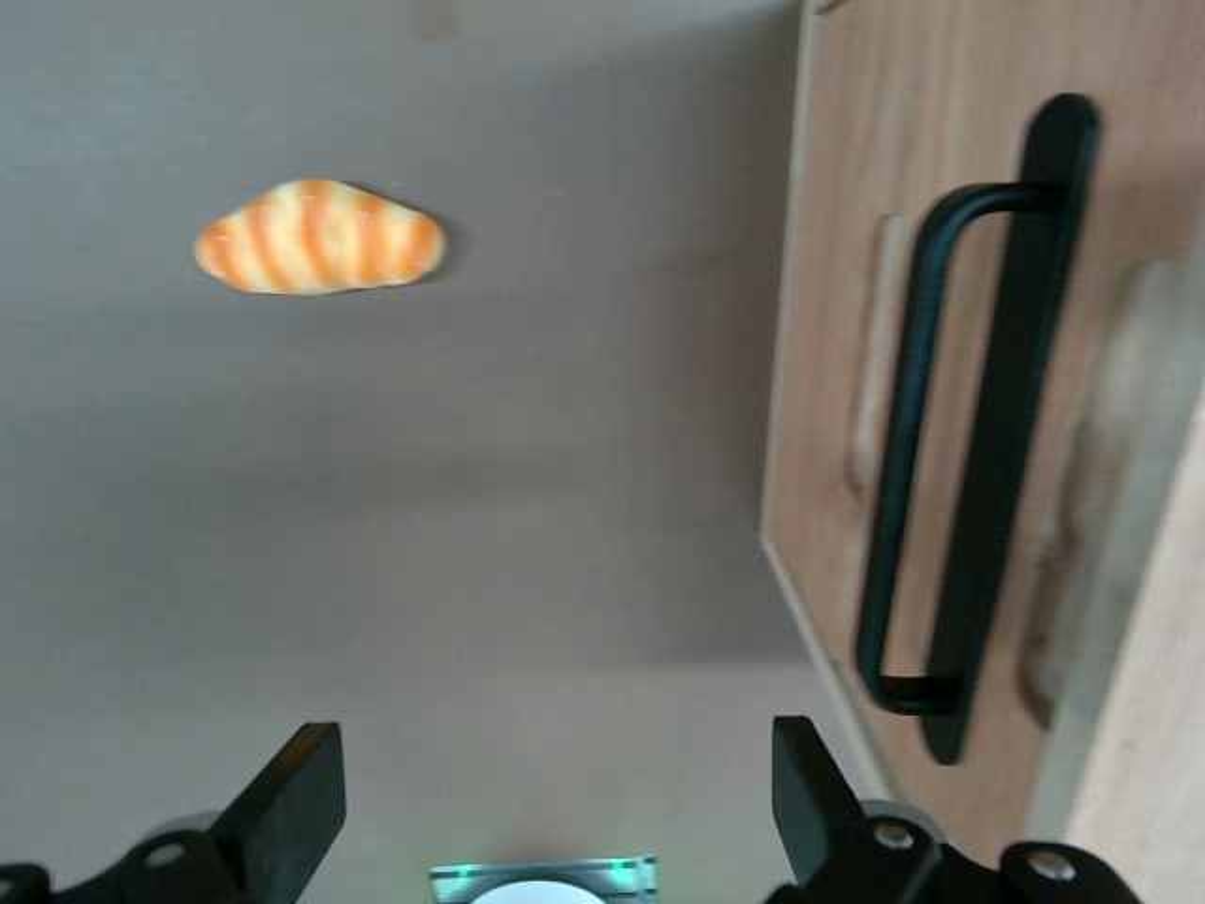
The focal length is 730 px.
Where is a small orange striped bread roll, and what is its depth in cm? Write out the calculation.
Pixel: (315, 236)
Opposite edges: (198, 237), (443, 237)
Span in the image = 443 - 198 = 245 px
Real span ~ 13.7 cm
Depth = focal length * real span / span in the image = 730 * 13.7 / 245 = 40.8 cm
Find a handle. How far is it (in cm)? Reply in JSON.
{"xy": [1044, 202], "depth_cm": 18.5}
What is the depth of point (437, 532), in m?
0.511
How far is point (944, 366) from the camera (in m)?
0.259
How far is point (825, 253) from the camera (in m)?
0.376
